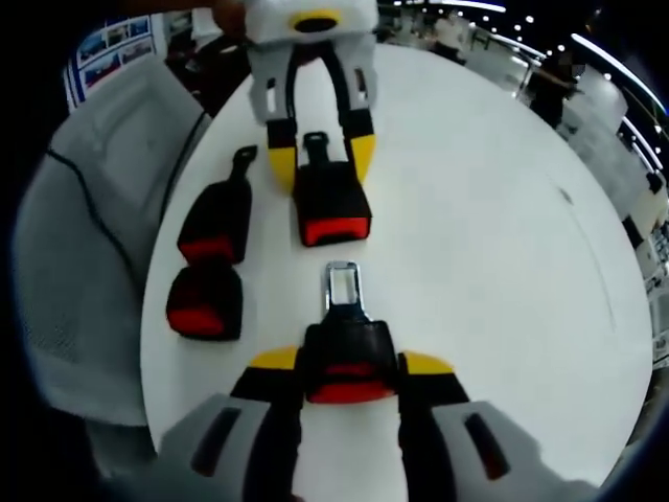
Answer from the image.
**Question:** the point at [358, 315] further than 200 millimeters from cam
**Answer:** no

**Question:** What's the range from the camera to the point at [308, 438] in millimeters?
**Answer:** 101 millimeters

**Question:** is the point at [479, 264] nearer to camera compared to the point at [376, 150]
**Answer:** yes

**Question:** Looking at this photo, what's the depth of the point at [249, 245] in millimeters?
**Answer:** 164 millimeters

